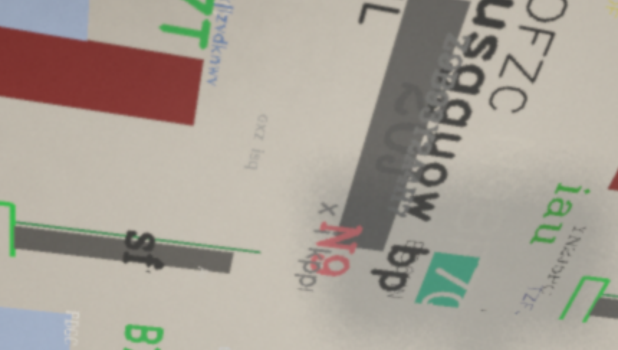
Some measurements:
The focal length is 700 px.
The distance from the camera to the spot at (x=326, y=62) is 15.0 cm.
The estimated depth of the spot at (x=273, y=22) from the camera is 14.4 cm.
The depth of the spot at (x=454, y=255) is 18.4 cm.
Of the spot at (x=2, y=334) and the spot at (x=204, y=49), the one with the larger depth is the spot at (x=2, y=334).
Between the spot at (x=440, y=123) and the spot at (x=329, y=326), the nearer to the camera turns out to be the spot at (x=440, y=123).
Straight-line distance, the spot at (x=204, y=49) to the spot at (x=326, y=62): 2.6 cm.
